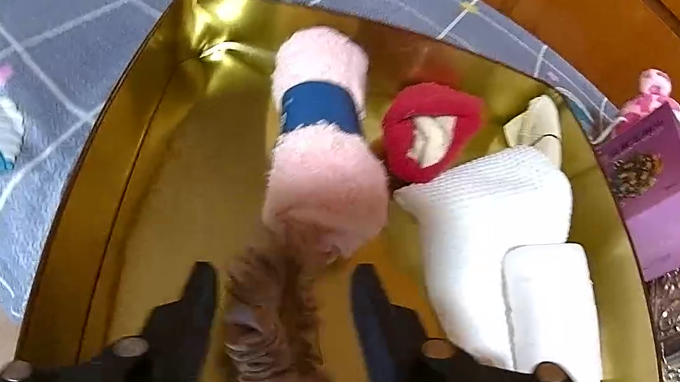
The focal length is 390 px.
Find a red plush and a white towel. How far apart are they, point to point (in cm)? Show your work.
Red plush: at (421, 100), depth ~ 19.3 cm
White towel: at (549, 293), depth ~ 15.8 cm
Difference in the image plane ~ 11.7 cm
Depth difference = 19.3 - 15.8 = 3.5 cm
Distance = sqrt(difference in the image plane**2 + depth difference**2) = sqrt(11.7**2 + 3.5**2) = 12.2 cm
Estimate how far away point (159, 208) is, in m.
0.181
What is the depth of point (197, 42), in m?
0.241
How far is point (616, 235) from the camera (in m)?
0.170
